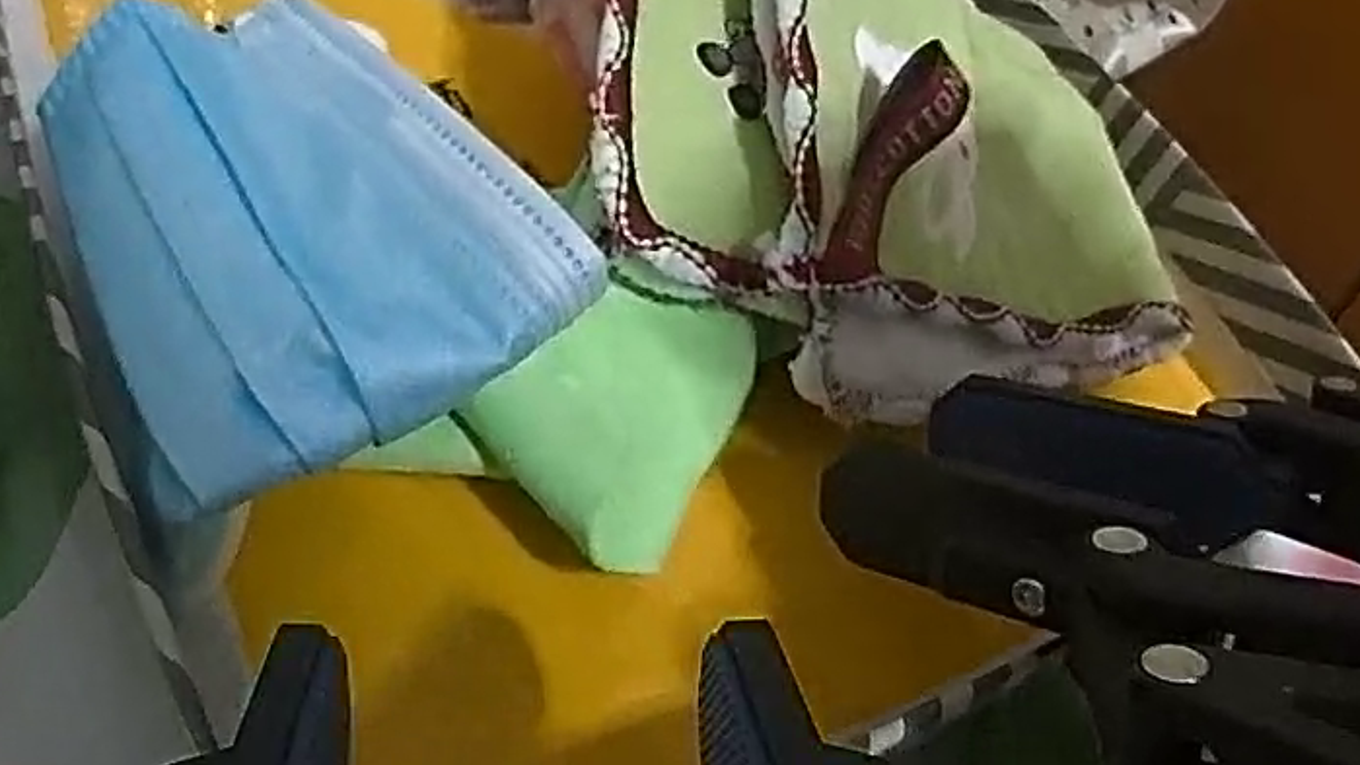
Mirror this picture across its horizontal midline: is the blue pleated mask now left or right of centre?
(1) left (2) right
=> 1
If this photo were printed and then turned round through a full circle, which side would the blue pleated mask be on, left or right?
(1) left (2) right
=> 1
